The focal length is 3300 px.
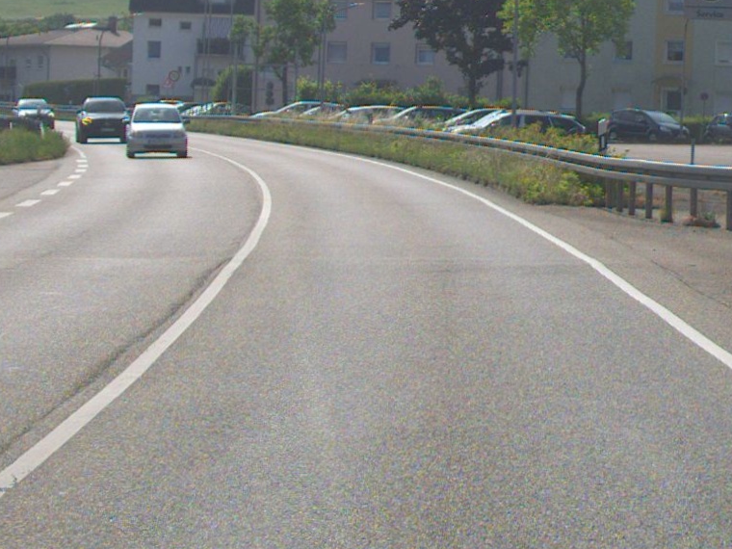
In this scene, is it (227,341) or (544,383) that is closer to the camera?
(544,383)

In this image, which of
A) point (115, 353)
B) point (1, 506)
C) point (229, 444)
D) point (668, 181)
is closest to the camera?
point (1, 506)

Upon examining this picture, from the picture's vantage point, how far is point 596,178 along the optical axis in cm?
5240

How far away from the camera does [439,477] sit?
13973 mm

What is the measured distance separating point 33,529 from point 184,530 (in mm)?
547

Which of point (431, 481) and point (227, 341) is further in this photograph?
point (227, 341)

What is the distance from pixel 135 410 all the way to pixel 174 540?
4.96 meters

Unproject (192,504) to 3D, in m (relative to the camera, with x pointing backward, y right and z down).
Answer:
(-12.99, -0.68, 0.89)

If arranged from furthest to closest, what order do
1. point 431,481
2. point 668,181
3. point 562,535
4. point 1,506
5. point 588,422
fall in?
point 668,181 → point 588,422 → point 431,481 → point 1,506 → point 562,535

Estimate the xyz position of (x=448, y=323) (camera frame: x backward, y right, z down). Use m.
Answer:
(-24.04, 0.60, 0.35)

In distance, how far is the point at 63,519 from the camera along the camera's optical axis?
40.9ft

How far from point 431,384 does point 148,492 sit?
5.40m

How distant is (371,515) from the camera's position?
1263 centimetres

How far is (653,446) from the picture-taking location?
1528cm

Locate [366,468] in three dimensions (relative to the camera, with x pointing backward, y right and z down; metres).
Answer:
(-14.35, 0.00, 0.83)

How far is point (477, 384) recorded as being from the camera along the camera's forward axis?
18.7 m

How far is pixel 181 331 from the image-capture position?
22.8 metres

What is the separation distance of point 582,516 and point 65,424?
4.29m

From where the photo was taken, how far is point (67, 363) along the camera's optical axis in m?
19.9

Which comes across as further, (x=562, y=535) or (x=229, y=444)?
(x=229, y=444)

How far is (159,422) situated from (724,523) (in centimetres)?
450

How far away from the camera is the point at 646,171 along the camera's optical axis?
47.7 meters

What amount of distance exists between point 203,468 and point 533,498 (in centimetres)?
181
